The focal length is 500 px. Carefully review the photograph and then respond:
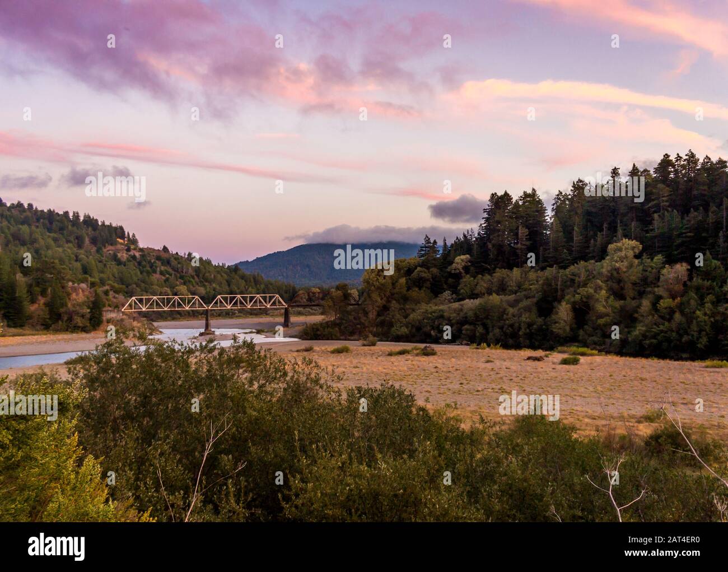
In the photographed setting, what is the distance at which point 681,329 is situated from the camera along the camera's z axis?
3866 cm

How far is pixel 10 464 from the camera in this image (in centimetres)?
464

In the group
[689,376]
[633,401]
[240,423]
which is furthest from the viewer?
[689,376]

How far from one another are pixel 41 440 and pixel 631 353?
44.4m

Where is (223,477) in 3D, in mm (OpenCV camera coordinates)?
(-2236, 3040, 7938)

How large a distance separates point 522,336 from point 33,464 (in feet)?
159

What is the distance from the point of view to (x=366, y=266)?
192 feet

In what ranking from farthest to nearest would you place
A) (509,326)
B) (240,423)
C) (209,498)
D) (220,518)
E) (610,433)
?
1. (509,326)
2. (610,433)
3. (240,423)
4. (209,498)
5. (220,518)

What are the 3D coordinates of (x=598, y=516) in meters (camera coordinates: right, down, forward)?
(3.49, 3.43, 7.45)

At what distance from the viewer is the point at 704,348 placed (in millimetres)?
37156

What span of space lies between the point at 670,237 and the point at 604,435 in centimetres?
4818

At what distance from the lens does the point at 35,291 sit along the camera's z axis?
7375cm

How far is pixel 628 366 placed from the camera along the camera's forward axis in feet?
112

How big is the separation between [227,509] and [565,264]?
6353 centimetres

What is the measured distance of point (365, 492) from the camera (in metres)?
6.34

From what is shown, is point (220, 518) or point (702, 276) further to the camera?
point (702, 276)

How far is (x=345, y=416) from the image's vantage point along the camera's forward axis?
386 inches

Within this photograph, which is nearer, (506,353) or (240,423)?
(240,423)

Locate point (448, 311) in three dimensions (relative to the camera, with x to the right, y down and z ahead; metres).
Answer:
(9.88, 3.00, 58.25)

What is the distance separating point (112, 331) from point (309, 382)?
560 cm

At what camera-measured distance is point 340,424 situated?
9.31 metres

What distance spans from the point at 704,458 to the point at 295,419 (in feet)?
34.3
